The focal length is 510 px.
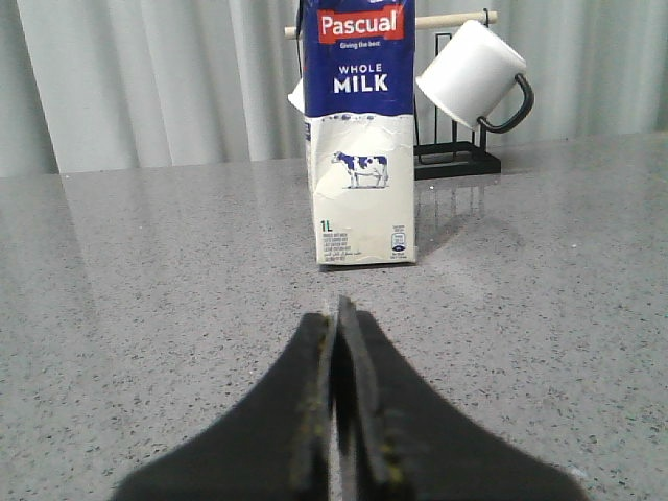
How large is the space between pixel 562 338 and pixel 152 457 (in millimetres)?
214

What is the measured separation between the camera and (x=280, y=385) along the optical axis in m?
0.083

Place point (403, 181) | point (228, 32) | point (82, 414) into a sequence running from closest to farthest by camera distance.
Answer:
point (82, 414) → point (403, 181) → point (228, 32)

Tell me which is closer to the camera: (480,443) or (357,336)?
(480,443)

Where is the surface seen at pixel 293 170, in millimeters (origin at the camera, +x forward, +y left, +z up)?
(702, 56, 78)

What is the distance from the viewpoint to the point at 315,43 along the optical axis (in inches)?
13.08

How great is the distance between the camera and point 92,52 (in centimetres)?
72.4

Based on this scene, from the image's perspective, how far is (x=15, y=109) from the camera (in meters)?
0.752

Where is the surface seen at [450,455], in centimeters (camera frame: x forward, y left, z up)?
(6.4, -1.4, -2.8)

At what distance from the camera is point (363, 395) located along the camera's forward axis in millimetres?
82

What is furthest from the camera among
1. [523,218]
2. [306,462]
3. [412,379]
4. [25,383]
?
[523,218]

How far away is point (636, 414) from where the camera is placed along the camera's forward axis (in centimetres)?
22.4

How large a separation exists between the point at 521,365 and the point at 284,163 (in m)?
0.548

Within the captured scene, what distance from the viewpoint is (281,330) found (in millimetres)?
313

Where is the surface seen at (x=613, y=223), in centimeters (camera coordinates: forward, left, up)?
(43.4, -23.4, 0.3)

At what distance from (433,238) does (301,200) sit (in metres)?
0.186

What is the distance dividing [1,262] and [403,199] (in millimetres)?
361

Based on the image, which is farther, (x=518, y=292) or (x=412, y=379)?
(x=518, y=292)

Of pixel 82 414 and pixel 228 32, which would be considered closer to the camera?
pixel 82 414

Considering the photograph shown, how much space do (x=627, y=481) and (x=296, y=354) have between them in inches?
6.58

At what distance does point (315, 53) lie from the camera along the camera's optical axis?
0.334m

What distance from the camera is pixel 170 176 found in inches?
28.54

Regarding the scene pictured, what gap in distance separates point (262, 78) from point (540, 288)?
1.747ft
